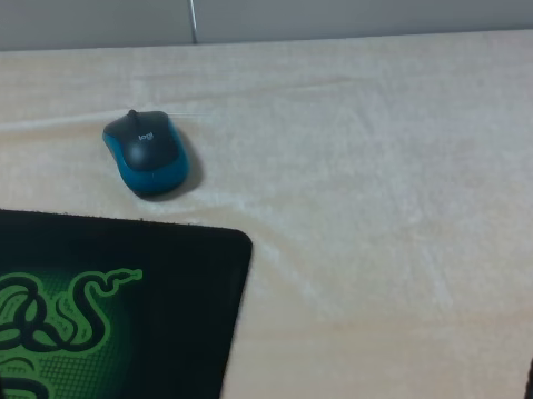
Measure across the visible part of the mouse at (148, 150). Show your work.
Actual size: about 5.4 cm
Endpoints: (118, 166), (179, 136)
Size in pixels = sqrt((179 - 118)^2 + (166 - 136)^2) = 68 px
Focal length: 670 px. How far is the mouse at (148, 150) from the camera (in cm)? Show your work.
Depth = focal length * actual size / size in pixels = 670 * 5.4 / 68 = 53.2 cm
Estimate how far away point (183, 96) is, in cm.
61.1
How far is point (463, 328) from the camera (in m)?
0.432
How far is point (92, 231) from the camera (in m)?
0.500
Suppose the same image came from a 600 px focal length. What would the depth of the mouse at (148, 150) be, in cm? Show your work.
Depth = focal length * actual size / size in pixels = 600 * 5.4 / 68 = 47.6 cm
